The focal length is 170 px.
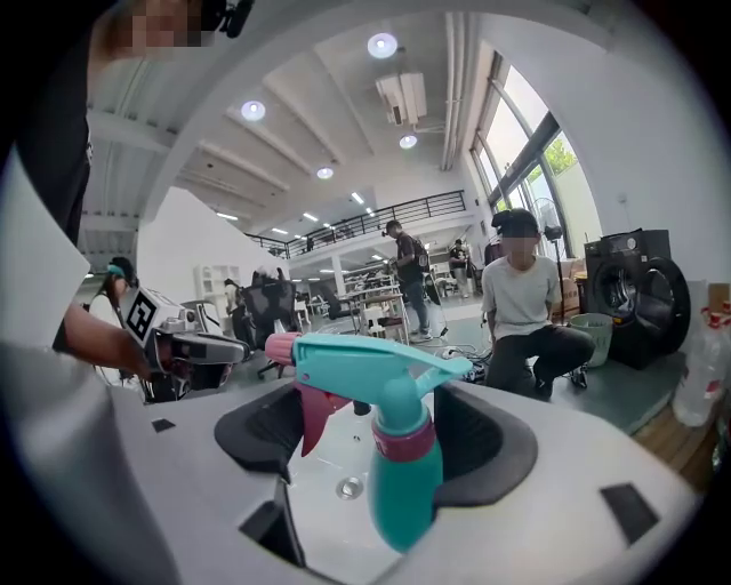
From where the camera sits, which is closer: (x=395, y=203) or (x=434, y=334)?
(x=434, y=334)

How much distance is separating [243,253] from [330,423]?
4.983m

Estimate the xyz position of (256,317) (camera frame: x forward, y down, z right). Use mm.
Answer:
(1577, 237, -1160)

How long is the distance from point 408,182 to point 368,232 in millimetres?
2576

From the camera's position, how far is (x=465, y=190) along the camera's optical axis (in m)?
5.217

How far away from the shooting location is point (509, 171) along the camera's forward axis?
2661mm

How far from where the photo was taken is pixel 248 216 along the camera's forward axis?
694.7cm

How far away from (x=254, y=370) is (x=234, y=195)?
7360 millimetres

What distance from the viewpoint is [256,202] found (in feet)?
21.631

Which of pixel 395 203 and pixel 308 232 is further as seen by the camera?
pixel 308 232

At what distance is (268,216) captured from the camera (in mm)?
7422

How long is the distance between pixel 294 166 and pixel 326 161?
128.4cm

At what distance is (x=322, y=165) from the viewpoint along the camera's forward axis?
19.612 ft

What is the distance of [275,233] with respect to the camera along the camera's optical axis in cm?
810.2

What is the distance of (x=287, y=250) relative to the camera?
8001mm

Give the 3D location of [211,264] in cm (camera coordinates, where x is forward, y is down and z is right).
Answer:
(303.3, -65.4, -351.3)
